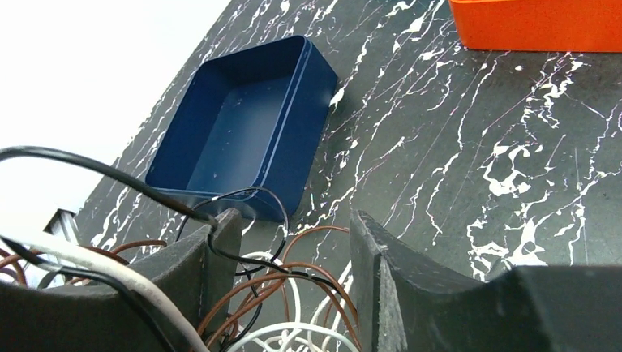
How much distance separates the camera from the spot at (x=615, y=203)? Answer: About 8.0 in.
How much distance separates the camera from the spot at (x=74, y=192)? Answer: About 24.9 in.
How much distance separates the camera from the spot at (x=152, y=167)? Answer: About 16.0 in.
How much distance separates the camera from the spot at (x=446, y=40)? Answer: About 12.9 in.
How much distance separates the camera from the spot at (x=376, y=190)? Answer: About 11.7 in.
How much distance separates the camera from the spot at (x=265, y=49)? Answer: About 15.5 in.
